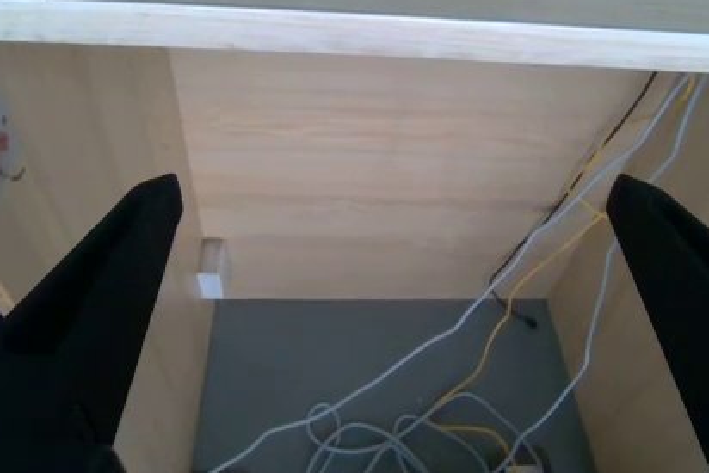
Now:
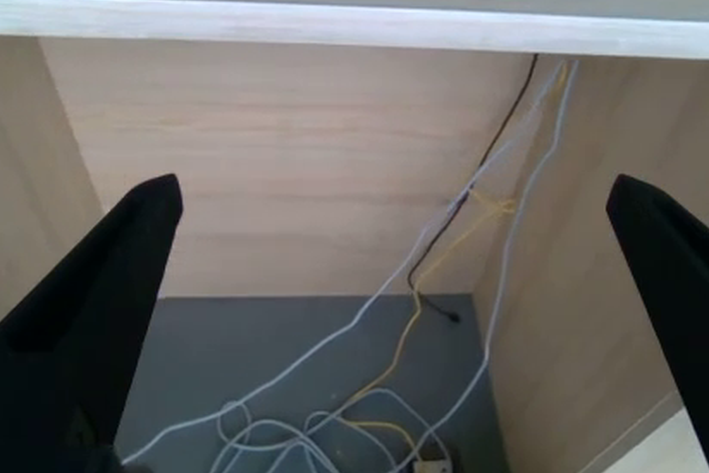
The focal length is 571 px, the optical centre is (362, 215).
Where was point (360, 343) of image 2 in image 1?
[441, 347]
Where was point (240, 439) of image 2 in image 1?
[331, 442]
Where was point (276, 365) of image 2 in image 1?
[360, 369]
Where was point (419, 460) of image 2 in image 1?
[512, 465]
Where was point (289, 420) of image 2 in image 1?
[379, 423]
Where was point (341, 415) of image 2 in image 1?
[429, 419]
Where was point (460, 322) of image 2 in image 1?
[537, 327]
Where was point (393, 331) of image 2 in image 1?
[473, 335]
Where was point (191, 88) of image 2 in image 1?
[311, 94]
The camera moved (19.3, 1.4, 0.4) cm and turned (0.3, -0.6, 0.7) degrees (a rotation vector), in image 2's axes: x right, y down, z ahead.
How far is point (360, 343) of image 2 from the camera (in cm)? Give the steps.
In image 1: (441, 347)
Lens distortion: small
Corrected for the turn = (441, 347) rotated by (-0.3, 0.6, -0.7) degrees = (449, 349)
Shift in x = 449 - 360 = 89 px
Pixels from centre = 449 - 362 = 87 px
Depth = (focal length * move right - pixels from centre * move ahead) / shift = (571 * 19.3 - 87 * 0.4) / 89 = (11020.3 - 34.8) / 89 = 10985.5 / 89 = 123.4 cm
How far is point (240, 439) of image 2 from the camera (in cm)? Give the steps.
In image 1: (331, 442)
Lens distortion: small
Corrected for the turn = (331, 442) rotated by (-0.3, 0.6, -0.7) degrees = (340, 446)
Shift in x = 340 - 240 = 100 px
Pixels from centre = 340 - 362 = -22 px
Depth = (focal length * move right - pixels from centre * move ahead) / shift = (571 * 19.3 - (-22) * 0.4) / 100 = (11020.3 - (-8.8)) / 100 = 11029.1 / 100 = 110.3 cm
